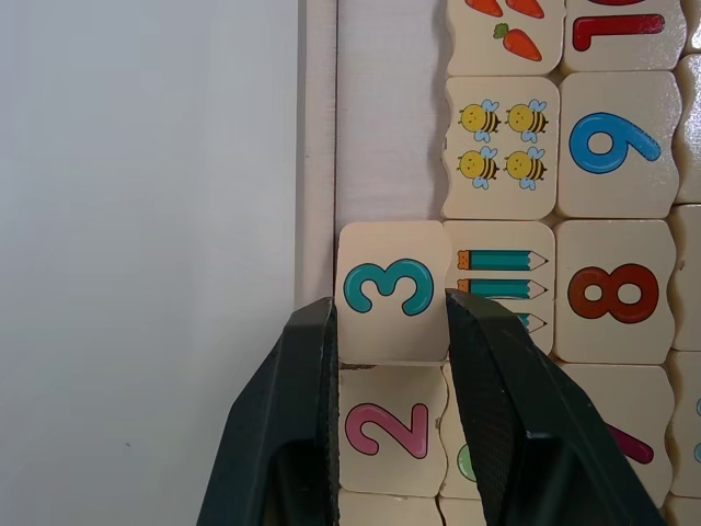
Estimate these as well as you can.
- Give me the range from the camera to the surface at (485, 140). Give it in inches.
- 4.3 in
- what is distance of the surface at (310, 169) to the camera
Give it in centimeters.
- 11.5 cm
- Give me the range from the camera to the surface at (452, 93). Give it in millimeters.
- 110 mm
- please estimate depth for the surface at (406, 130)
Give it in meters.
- 0.112 m
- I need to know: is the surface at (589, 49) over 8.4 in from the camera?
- Nope
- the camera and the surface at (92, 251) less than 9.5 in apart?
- Yep
